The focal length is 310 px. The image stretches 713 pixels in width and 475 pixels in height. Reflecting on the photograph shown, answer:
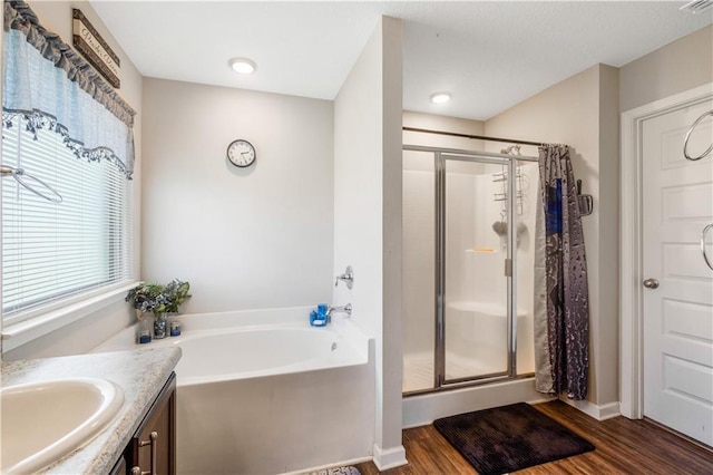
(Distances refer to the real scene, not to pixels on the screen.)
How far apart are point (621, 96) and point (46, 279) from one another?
3659 millimetres

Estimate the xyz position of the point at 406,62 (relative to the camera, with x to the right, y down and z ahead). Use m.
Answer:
(0.36, -1.27, 2.23)

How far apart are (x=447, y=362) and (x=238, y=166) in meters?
2.27

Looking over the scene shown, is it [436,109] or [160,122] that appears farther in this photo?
[436,109]

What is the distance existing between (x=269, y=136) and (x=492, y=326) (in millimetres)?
2445

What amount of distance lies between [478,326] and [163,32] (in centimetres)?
298

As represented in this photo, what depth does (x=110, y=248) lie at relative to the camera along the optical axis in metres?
2.01

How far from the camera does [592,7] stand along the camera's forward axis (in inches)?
65.5

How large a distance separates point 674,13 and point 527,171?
112 centimetres

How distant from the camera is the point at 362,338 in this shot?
1906 millimetres

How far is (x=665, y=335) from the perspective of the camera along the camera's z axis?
2043 millimetres

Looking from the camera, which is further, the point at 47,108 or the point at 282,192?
the point at 282,192

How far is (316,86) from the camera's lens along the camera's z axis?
8.28 feet

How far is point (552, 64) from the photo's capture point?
222cm

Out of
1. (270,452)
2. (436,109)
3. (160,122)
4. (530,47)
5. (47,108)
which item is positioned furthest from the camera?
(436,109)

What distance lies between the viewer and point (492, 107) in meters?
3.00

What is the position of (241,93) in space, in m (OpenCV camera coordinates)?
(-0.97, -1.21, 2.57)

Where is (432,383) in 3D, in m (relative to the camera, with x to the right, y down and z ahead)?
(0.55, 1.06, 2.22)

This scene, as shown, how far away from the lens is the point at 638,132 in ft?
7.08

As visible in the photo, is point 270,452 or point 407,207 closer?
point 270,452

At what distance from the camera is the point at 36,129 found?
1242 millimetres

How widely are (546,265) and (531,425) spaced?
43.4 inches

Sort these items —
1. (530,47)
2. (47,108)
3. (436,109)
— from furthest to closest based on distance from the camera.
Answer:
1. (436,109)
2. (530,47)
3. (47,108)
